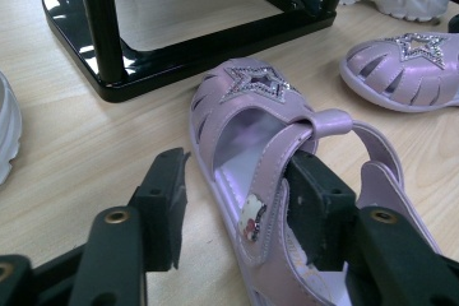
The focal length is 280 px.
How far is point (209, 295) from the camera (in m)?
0.131
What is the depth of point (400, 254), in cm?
5.5
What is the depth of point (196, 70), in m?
0.221
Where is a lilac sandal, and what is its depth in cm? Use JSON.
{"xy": [409, 72], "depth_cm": 19.7}
